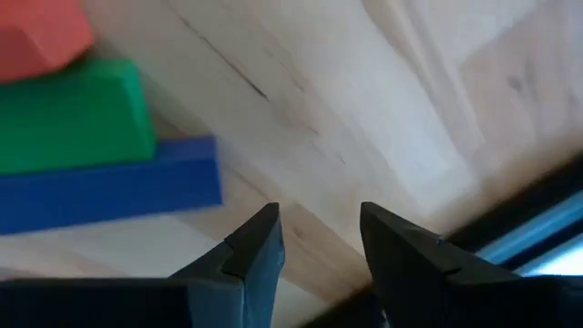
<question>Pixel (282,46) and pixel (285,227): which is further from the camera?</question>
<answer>pixel (285,227)</answer>
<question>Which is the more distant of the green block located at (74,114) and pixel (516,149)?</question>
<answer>pixel (516,149)</answer>
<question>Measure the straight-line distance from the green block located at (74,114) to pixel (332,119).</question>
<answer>about 8.6 cm</answer>
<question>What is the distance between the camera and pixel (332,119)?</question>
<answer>about 12.0 cm</answer>
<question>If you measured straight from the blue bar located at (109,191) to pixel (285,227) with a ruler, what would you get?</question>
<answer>about 8.3 cm</answer>
